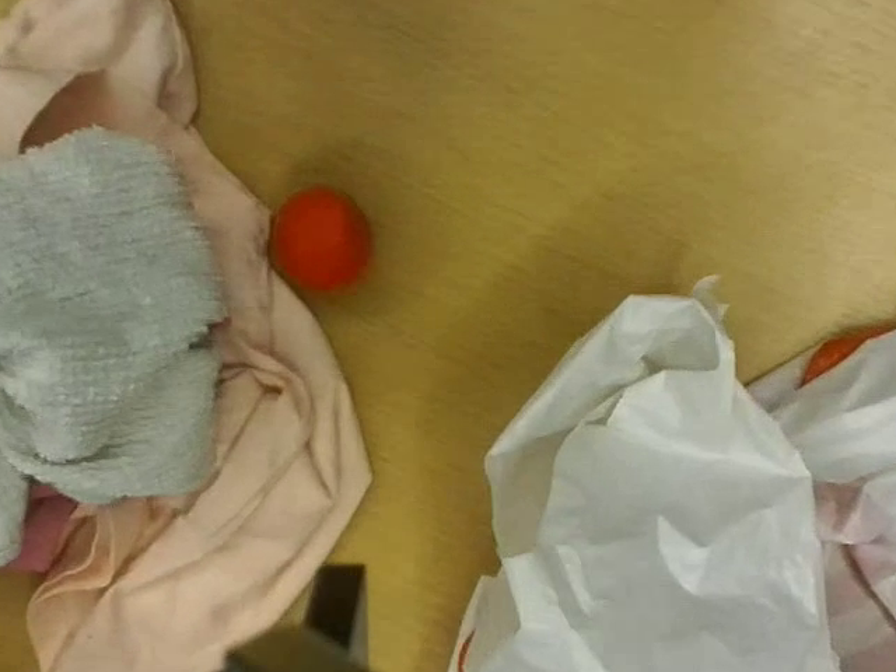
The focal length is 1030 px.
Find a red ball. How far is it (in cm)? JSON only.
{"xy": [318, 223], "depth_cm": 45.7}
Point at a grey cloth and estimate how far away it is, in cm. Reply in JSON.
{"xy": [38, 359], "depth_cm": 36.9}
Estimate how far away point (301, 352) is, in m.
0.49
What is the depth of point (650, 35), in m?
0.46
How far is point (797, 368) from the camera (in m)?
0.47
